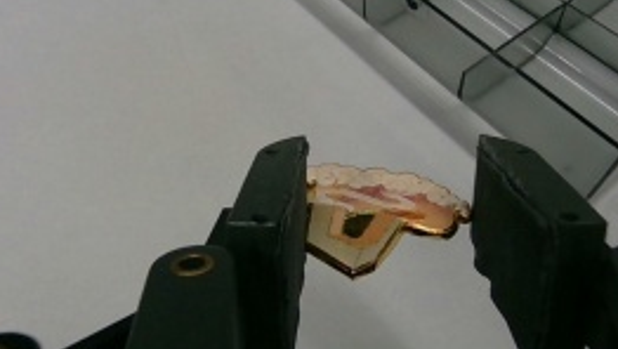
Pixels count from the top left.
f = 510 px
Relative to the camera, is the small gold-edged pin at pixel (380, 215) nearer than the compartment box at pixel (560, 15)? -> Yes
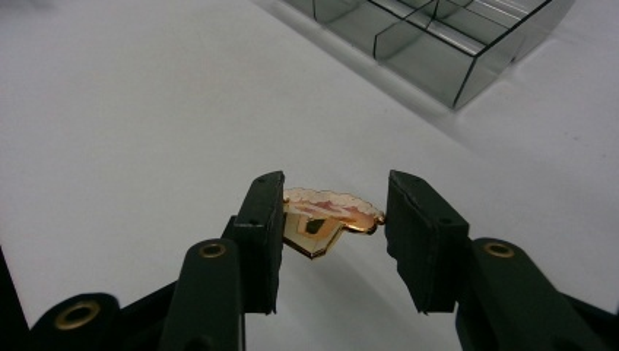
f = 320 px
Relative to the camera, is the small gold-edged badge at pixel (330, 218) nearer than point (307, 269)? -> Yes
